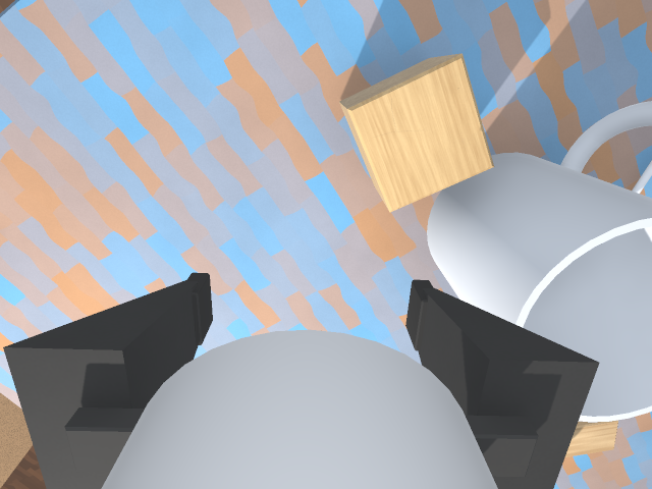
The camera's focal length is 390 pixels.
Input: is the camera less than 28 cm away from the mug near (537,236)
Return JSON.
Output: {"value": true}
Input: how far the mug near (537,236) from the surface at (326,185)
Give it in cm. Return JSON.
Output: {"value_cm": 11.3}
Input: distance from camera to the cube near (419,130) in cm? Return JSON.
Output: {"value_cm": 16.0}
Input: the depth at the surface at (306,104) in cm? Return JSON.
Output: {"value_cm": 20.0}
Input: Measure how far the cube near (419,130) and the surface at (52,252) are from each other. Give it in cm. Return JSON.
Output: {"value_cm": 21.4}
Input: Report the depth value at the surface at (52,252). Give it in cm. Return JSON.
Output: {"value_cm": 22.7}
